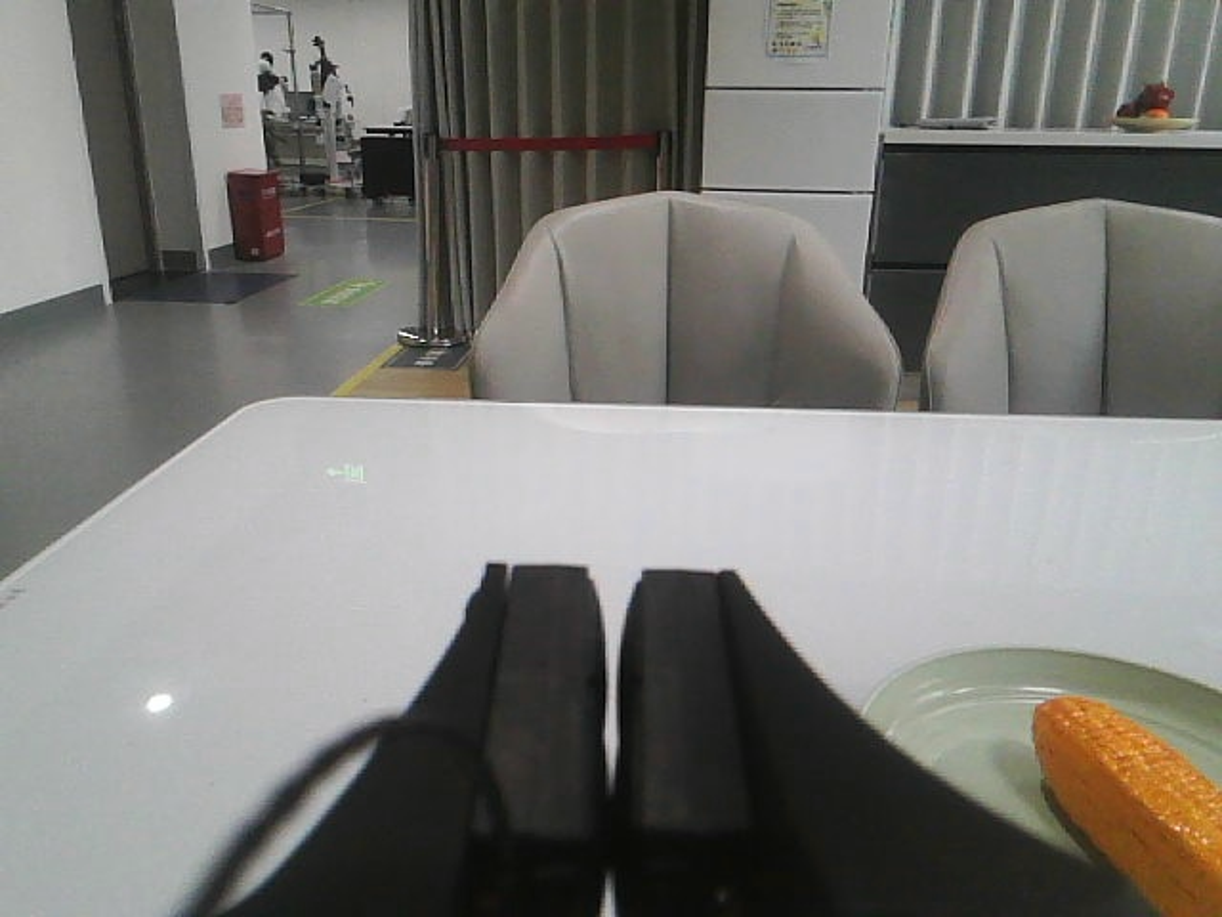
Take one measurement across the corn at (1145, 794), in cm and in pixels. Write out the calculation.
Physical size ≈ 4.5 cm
Edge pixels: (1096, 844), (1184, 756)
Size in the image = √((1184 - 1096)² + (844 - 756)²) = 124 px
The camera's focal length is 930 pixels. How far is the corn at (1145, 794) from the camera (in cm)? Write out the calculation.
Depth = focal length · physical size / size in the image = 930 · 4.5 / 124 = 33.8 cm
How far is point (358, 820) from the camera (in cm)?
7.0
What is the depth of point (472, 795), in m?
0.073
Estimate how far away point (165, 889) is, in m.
0.337
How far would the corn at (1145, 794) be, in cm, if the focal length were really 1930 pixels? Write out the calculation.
Depth = focal length · physical size / size in the image = 1930 · 4.5 / 124 = 70.0 cm
